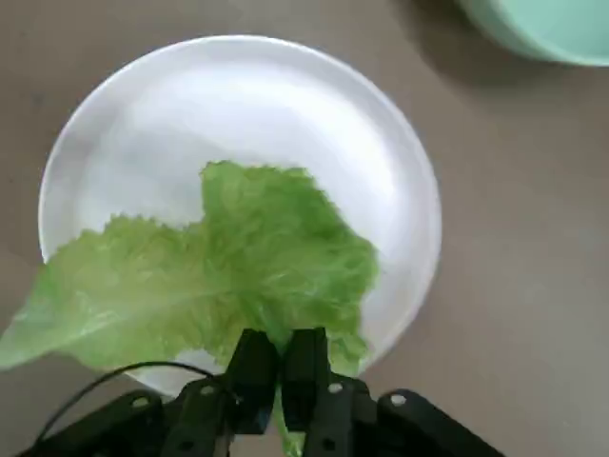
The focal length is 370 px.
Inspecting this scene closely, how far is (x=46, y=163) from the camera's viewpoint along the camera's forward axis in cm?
16.8

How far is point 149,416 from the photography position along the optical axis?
0.095m

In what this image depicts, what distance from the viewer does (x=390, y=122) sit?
0.551ft

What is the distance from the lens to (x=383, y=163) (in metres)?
0.180

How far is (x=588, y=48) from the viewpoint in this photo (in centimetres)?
15.2

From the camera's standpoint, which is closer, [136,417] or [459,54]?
[136,417]

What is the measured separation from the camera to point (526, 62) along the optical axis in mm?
178

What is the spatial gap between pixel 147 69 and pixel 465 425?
28.4 centimetres

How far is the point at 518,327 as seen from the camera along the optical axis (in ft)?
0.756

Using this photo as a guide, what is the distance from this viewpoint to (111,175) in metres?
0.166

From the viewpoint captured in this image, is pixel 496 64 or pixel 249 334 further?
pixel 496 64

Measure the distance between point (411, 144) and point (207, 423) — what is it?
0.139 metres

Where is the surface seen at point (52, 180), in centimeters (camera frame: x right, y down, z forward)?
(-10.8, -2.2, 15.4)

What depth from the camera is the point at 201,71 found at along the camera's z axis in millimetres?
155

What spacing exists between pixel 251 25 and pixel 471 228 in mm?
152

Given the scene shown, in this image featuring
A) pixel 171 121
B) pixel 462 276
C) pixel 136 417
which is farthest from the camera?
pixel 462 276

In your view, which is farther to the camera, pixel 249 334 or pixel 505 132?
pixel 505 132

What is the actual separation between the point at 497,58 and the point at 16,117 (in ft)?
0.731

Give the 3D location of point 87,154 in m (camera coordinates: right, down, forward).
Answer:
(-0.095, -0.034, 0.157)

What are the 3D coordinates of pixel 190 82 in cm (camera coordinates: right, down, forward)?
(-5.0, -6.5, 15.7)

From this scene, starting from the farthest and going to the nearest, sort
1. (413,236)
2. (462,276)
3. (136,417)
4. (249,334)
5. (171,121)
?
(462,276)
(413,236)
(171,121)
(249,334)
(136,417)

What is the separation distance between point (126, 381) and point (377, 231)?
0.538 feet

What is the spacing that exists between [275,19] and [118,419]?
15.9cm
